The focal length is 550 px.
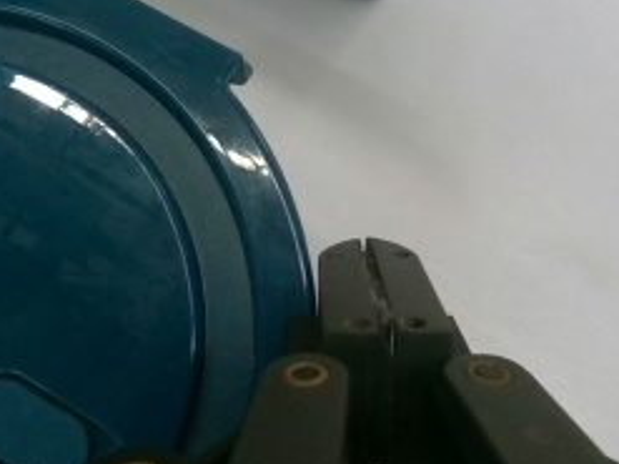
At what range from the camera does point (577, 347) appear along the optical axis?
0.534 feet

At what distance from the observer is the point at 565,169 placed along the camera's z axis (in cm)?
17.5

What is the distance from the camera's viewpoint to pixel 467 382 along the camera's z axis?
6.9 centimetres

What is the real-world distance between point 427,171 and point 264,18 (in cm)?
7.5

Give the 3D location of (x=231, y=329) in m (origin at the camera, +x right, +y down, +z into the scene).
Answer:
(-0.016, 0.020, 0.113)

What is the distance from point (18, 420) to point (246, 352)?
0.050 metres

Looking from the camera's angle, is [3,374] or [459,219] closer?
[3,374]

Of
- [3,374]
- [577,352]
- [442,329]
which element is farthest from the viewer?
[577,352]

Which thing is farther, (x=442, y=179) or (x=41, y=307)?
(x=442, y=179)

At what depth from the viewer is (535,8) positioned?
0.616 feet

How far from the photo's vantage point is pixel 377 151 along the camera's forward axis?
0.176 metres

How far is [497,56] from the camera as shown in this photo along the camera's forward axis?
184 mm

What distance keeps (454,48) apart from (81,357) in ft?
0.486

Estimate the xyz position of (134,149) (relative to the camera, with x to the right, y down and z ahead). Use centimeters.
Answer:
(-3.9, -1.9, 12.4)

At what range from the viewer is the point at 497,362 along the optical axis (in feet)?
0.243

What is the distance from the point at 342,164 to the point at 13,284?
100 millimetres

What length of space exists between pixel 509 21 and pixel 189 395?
159mm

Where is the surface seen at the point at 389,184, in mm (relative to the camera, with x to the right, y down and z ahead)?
(26, -15, 174)

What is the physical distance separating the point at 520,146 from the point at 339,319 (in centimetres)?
12.1

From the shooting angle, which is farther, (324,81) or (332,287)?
(324,81)

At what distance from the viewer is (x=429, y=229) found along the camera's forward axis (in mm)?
171

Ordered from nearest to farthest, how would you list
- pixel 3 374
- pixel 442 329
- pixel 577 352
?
pixel 442 329 < pixel 3 374 < pixel 577 352

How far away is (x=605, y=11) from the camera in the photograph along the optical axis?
18.8 cm
